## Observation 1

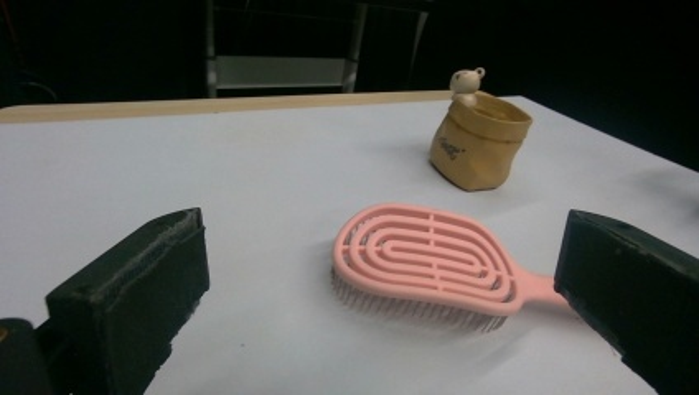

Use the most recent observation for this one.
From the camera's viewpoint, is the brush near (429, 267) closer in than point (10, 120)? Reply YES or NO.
YES
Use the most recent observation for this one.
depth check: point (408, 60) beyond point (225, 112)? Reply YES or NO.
YES
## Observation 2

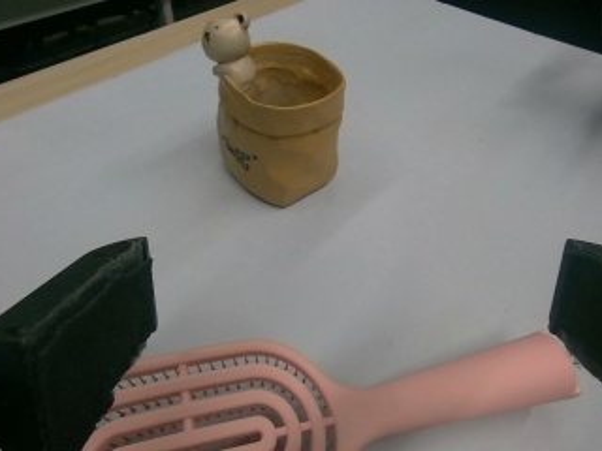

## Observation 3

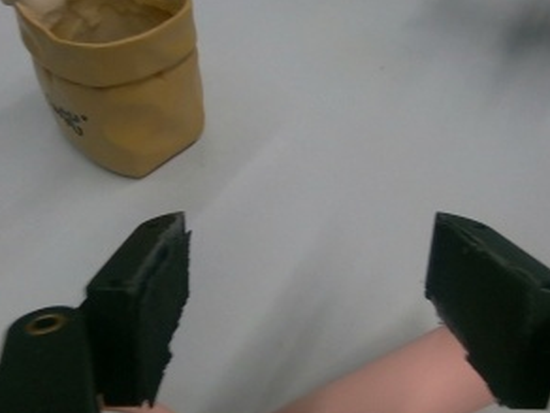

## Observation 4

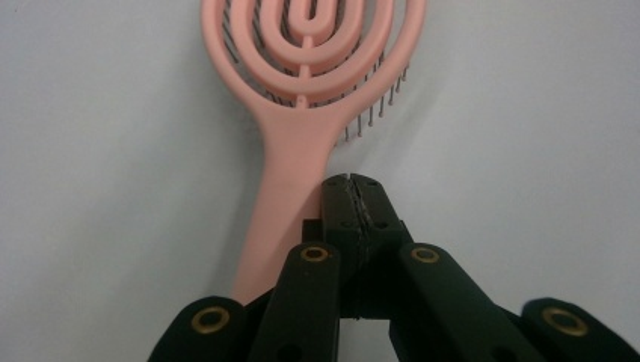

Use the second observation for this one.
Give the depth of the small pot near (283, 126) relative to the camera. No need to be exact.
9 inches
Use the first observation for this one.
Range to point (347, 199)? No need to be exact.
12 inches
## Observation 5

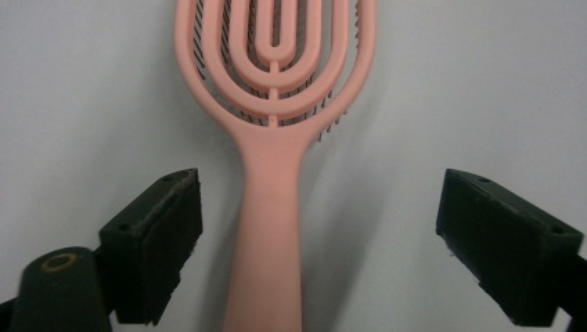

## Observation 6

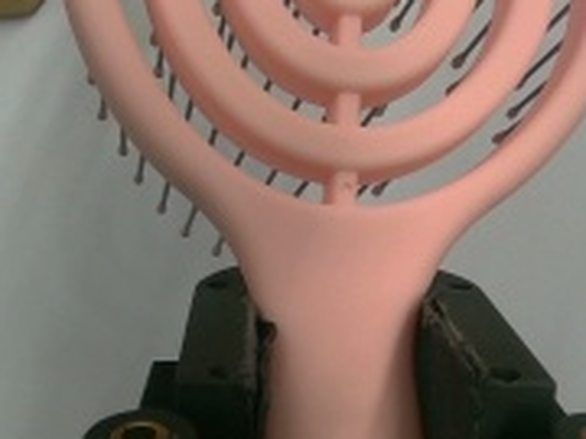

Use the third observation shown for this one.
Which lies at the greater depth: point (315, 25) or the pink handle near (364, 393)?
Point (315, 25)
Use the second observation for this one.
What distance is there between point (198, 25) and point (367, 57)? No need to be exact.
9 inches
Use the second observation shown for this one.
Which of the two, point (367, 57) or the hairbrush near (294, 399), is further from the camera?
Point (367, 57)
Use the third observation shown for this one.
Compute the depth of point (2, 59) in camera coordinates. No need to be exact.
11 inches
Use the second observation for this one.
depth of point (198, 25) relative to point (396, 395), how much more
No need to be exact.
13 inches
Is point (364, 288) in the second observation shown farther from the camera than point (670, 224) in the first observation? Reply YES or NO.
NO
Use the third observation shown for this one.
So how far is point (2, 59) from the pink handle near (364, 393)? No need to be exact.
12 inches
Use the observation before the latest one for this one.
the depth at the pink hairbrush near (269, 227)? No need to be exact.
4 inches
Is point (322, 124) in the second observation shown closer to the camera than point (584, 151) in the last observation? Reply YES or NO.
NO
